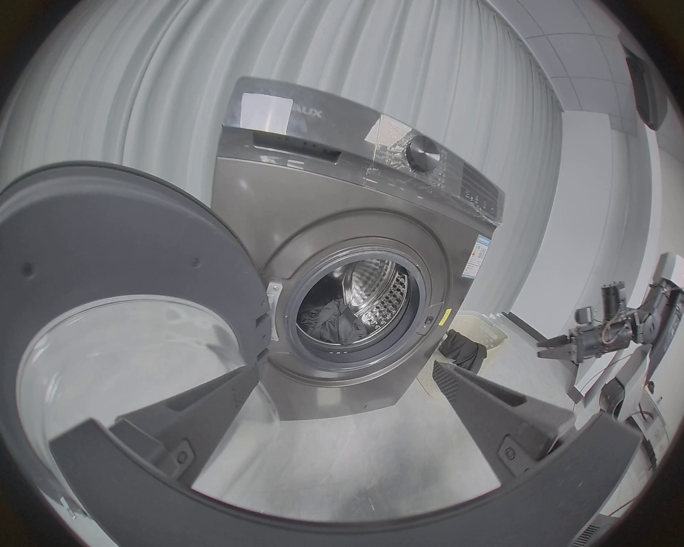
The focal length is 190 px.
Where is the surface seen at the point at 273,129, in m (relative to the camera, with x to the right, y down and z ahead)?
(-0.087, -0.183, 0.192)

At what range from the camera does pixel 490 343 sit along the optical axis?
77.8 centimetres

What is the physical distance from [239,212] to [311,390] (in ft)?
1.521

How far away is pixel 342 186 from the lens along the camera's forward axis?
25.6cm

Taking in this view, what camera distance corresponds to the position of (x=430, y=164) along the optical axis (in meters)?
0.253

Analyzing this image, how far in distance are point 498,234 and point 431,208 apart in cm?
145.5

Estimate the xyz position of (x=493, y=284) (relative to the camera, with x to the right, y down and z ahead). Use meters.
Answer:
(1.471, 0.112, 1.475)

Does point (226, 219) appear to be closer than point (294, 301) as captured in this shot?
Yes

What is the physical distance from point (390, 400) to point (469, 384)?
2.346ft

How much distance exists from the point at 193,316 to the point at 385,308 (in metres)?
0.532

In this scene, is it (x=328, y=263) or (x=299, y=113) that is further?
(x=328, y=263)

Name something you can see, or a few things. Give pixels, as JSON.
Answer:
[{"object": "dark baseboard", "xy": [528, 328]}, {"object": "plain white wall", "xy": [601, 214]}, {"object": "dark box", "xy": [644, 86]}, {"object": "white panelled ceiling", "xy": [562, 42]}]

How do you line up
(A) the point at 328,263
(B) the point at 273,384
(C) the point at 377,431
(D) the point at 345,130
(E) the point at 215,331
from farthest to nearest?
(C) the point at 377,431 → (B) the point at 273,384 → (A) the point at 328,263 → (D) the point at 345,130 → (E) the point at 215,331

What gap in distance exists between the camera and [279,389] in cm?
41.8

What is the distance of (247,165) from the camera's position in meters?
0.213

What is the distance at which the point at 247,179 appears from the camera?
220 mm

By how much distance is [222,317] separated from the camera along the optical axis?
0.603 feet

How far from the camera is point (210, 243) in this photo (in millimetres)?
141
